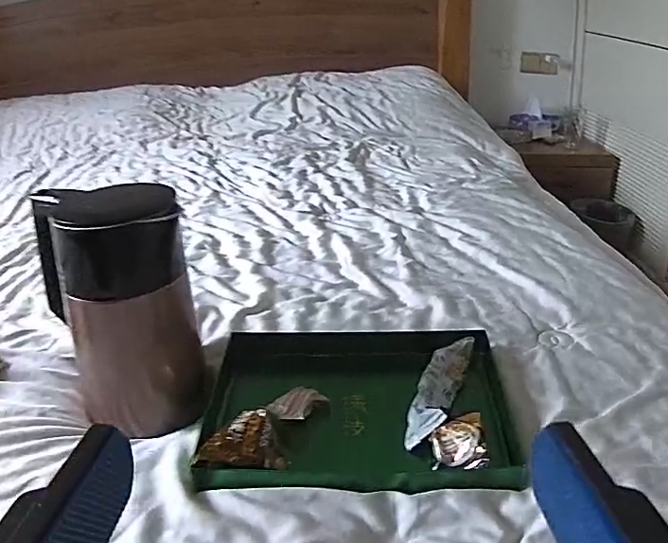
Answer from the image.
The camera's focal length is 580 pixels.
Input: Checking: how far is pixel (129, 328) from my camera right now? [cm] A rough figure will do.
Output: Maybe 53cm.
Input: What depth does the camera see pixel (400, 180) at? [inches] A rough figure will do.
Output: 49in from the camera.
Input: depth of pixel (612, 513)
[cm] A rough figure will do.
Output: Approximately 8cm.
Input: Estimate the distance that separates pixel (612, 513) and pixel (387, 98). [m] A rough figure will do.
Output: approx 1.68m
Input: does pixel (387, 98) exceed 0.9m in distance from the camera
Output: Yes
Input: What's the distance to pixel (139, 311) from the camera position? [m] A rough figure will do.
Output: About 0.53m.
